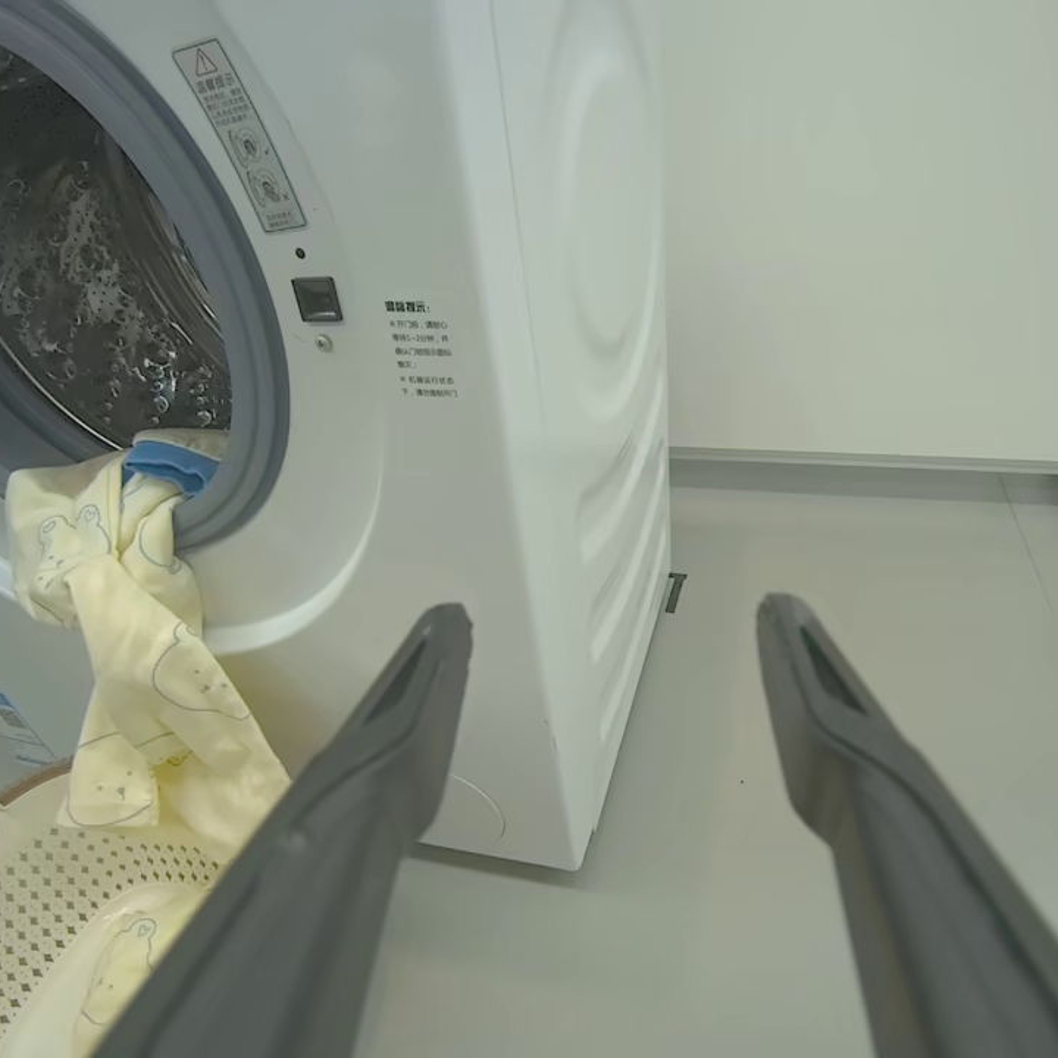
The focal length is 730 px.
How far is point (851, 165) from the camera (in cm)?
80.7
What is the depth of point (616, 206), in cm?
50.7
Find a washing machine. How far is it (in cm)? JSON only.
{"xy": [85, 222], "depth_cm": 60.4}
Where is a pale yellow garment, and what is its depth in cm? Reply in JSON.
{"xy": [171, 747], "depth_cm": 48.6}
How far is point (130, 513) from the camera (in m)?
0.462
